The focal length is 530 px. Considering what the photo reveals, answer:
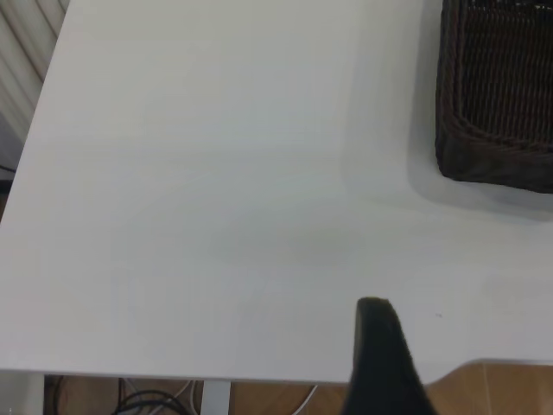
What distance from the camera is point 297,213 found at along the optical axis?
52.1 centimetres

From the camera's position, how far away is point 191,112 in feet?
1.890

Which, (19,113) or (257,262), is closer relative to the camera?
(257,262)

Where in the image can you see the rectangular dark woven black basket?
(501, 96)

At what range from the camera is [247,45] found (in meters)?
0.616

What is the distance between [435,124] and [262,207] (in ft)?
0.636

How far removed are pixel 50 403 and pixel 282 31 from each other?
1.009 metres

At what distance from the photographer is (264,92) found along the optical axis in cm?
58.7

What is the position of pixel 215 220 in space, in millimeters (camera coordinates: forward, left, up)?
(519, 66, -7)

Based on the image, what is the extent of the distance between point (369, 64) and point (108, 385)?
3.186ft

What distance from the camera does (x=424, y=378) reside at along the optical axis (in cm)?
45.1

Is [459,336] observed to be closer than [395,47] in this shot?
Yes

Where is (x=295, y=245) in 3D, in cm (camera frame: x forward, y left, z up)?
(50.6, -1.3, -3.1)

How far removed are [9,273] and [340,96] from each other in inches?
14.86

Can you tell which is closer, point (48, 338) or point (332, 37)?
point (48, 338)

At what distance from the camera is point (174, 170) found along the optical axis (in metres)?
0.545

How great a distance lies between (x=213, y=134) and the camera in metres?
0.563

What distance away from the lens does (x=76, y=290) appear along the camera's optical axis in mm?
491
